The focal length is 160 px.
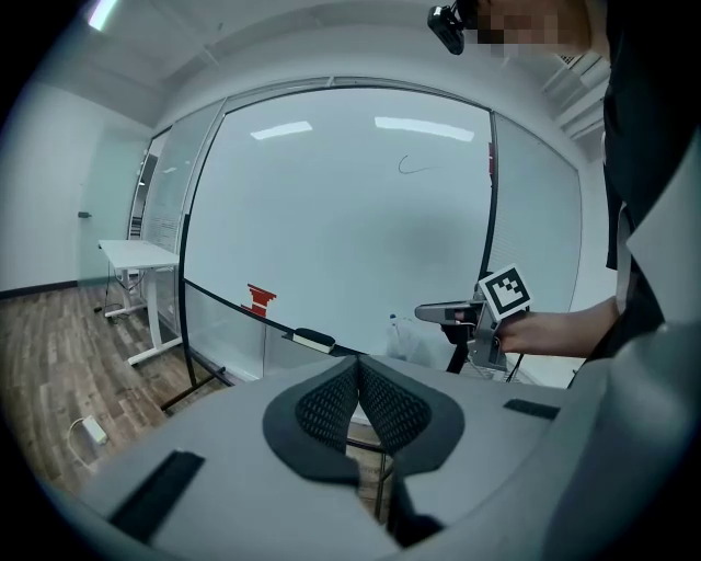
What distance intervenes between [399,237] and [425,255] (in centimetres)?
8.5

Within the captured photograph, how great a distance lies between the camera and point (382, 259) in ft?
1.43

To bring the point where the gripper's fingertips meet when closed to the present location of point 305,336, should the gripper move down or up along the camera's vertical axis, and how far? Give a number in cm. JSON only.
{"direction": "down", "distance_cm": 11.3}

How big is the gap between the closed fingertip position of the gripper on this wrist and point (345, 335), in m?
0.38

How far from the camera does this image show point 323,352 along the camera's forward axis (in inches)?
16.96

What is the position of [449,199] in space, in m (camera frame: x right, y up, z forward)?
(0.260, 0.211, 0.386)

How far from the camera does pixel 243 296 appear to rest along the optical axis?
53.5 cm

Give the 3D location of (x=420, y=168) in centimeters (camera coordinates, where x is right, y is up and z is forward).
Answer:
(18.6, 30.6, 39.3)

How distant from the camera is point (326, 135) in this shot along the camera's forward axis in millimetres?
433

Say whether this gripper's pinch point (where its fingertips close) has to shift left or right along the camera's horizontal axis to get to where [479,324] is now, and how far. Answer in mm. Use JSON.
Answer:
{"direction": "right", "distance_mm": 178}

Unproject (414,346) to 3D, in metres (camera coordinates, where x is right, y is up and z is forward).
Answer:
(0.172, -0.193, 0.429)

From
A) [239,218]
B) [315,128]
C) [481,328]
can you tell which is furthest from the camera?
[239,218]

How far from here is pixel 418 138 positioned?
383 millimetres

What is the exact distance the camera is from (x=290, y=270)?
490 mm

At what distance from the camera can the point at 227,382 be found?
0.61 m

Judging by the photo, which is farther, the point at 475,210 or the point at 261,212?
the point at 261,212

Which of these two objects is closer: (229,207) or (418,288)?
(418,288)

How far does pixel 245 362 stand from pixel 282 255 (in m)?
1.07

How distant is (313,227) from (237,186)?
39.1 cm

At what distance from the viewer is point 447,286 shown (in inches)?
16.00

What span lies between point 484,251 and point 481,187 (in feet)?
0.60

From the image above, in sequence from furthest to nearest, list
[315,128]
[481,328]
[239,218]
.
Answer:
[239,218], [315,128], [481,328]

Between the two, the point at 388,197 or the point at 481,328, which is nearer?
the point at 481,328

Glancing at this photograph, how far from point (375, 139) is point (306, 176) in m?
0.24

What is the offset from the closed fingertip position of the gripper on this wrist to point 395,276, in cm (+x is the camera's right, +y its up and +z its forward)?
(10.5, 5.7, 32.2)

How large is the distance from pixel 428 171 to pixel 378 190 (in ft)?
0.50

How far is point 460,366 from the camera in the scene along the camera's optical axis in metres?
0.40
